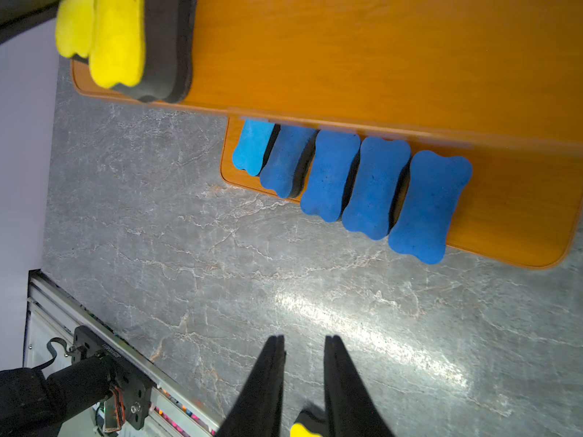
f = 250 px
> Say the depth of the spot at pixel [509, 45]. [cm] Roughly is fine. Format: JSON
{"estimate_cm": 6}
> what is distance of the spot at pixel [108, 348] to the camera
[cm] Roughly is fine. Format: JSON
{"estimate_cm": 40}
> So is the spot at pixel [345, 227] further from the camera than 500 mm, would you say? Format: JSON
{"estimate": false}
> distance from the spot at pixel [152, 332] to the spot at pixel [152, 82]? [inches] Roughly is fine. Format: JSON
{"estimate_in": 14}
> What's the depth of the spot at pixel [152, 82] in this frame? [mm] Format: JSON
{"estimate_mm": 96}
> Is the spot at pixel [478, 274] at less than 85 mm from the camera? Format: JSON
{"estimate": false}
